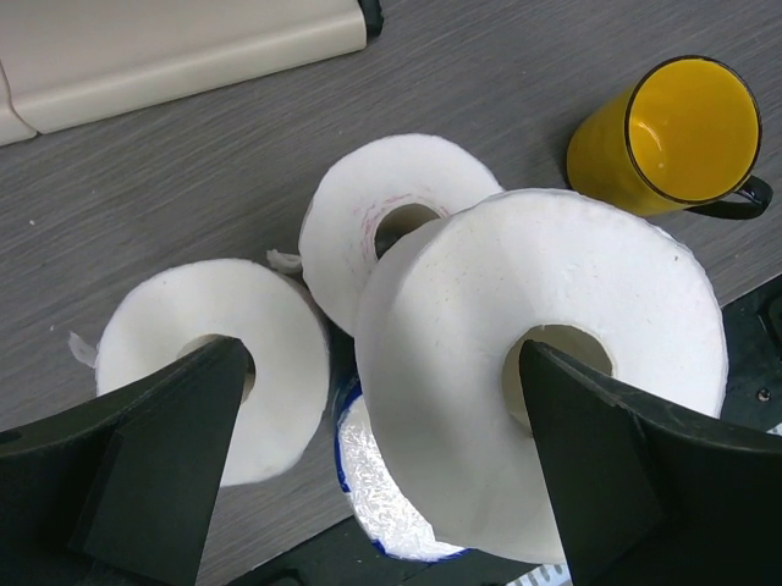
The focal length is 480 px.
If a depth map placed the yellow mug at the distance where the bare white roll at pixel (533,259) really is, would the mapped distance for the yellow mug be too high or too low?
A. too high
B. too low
B

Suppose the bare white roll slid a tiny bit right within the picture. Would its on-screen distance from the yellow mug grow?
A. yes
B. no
B

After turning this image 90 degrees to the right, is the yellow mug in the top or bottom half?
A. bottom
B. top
A

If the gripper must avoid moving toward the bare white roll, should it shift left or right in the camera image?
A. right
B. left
B

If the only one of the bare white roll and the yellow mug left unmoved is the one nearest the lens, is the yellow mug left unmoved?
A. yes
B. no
B

